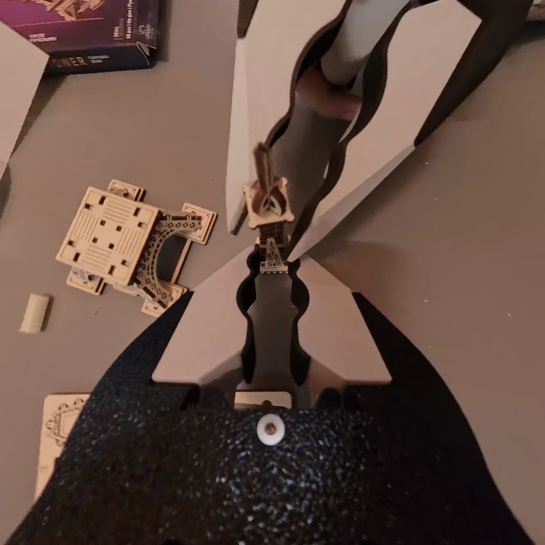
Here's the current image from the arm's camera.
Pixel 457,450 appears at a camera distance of 5.0 centimetres.
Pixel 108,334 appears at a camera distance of 16.2 centimetres.
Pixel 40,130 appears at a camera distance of 18.3 centimetres.
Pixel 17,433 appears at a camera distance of 15.4 centimetres.
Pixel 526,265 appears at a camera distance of 15.9 centimetres.
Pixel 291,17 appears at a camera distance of 7.3 centimetres.
